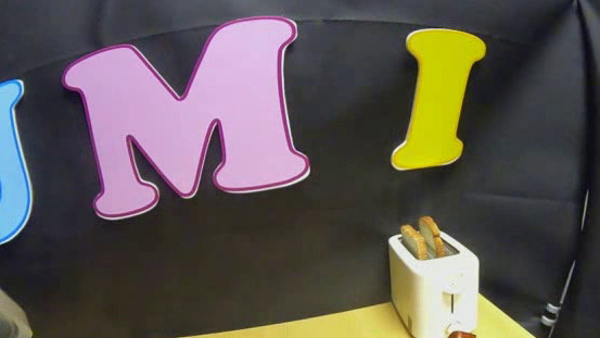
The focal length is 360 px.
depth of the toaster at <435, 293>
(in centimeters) 49.1cm
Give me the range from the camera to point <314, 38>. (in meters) 0.514m
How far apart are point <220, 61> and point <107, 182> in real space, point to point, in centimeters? 26.6cm
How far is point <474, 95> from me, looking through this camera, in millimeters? 599mm
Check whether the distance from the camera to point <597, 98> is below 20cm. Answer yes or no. No
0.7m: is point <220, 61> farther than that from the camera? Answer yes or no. No
